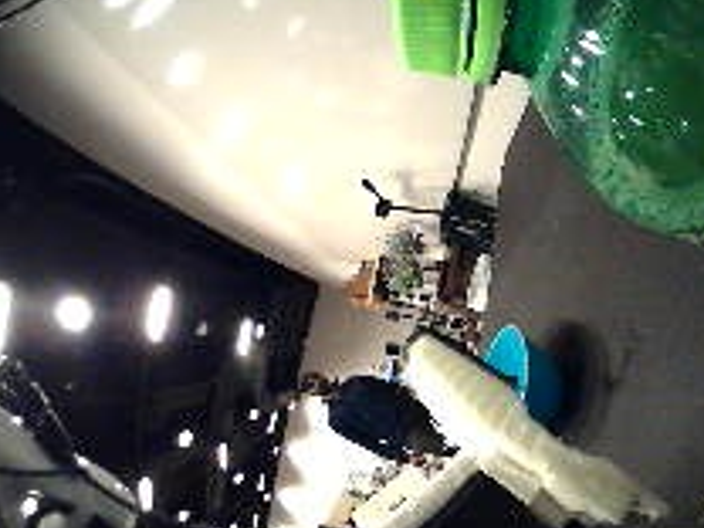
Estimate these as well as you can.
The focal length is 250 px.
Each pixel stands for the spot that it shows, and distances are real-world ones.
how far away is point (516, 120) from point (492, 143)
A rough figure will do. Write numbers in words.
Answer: Fourteen centimetres.
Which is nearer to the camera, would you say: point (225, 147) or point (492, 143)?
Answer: Point (492, 143).
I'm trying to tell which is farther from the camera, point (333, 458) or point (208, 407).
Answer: Point (333, 458).
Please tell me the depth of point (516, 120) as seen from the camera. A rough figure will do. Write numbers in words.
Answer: Sixty-four centimetres.
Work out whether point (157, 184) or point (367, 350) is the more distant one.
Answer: Point (367, 350).
